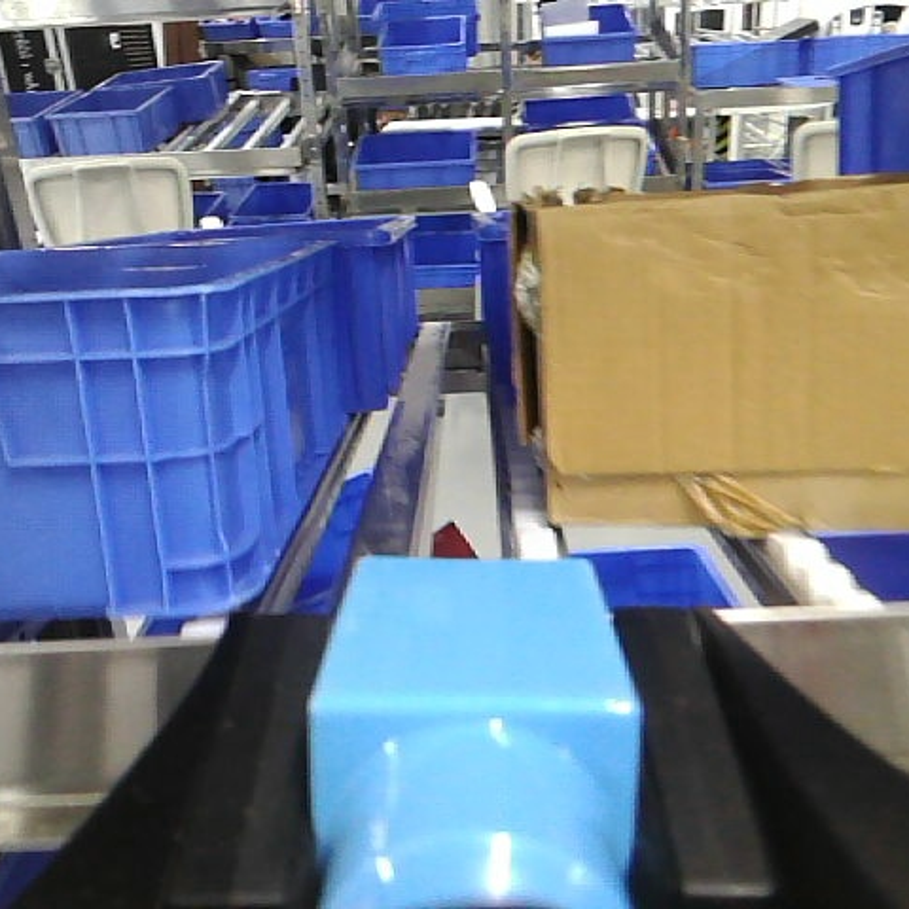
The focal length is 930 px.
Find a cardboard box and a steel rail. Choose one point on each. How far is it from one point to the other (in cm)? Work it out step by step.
Cardboard box: at (807, 339), depth: about 51.1 cm
Steel rail: at (50, 728), depth: about 41.9 cm
Offset across the image: about 41.5 cm
Depth offset = 51.1 - 41.9 = 9.2 cm
Distance = sqrt(offset across the image^2 + depth offset^2) = sqrt(41.5^2 + 9.2^2) = 42.5 cm
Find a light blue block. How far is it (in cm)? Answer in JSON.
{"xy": [478, 739], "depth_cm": 8.6}
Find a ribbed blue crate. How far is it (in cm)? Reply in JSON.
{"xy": [105, 457], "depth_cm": 45.5}
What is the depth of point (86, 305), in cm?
42.7
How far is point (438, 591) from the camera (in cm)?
10.4
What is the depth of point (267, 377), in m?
0.533
